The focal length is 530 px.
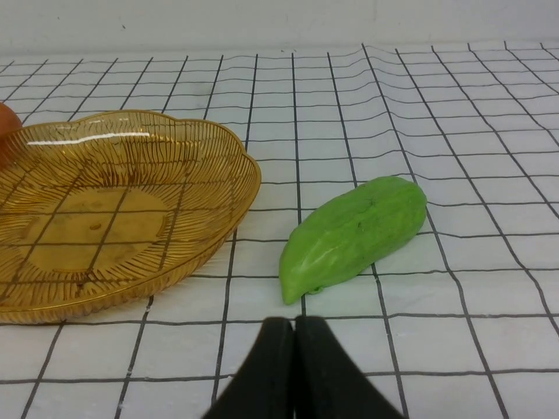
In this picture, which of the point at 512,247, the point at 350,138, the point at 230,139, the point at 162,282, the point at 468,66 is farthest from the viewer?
the point at 468,66

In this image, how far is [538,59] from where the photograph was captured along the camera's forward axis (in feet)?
2.189

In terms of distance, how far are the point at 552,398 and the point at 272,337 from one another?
22.4 centimetres

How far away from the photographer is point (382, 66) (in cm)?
66.7

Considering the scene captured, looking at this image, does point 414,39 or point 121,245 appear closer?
point 121,245

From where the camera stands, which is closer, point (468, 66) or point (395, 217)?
point (395, 217)

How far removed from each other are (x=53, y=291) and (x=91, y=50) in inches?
20.03

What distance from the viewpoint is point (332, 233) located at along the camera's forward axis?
318mm

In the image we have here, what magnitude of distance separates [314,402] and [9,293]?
1.029 ft

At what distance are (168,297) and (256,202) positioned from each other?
11.9cm

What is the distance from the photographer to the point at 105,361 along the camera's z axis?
29.3 cm

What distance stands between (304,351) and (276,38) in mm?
693

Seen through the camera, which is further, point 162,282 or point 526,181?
point 526,181

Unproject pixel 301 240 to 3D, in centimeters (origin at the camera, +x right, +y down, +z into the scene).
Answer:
(1.4, 1.9, 32.0)

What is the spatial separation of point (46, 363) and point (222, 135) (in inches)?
8.70

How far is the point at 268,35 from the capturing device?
0.735 metres

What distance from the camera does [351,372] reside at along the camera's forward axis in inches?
3.51

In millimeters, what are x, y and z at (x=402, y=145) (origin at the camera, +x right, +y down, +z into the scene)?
(114, -59, 492)

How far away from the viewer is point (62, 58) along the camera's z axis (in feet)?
2.401

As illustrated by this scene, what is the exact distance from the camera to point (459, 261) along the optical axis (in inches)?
13.86

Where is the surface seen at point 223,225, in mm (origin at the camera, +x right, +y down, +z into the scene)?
(-40, 12, 378)

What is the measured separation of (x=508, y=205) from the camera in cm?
40.6

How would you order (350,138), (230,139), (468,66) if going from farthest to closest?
(468,66) > (350,138) > (230,139)
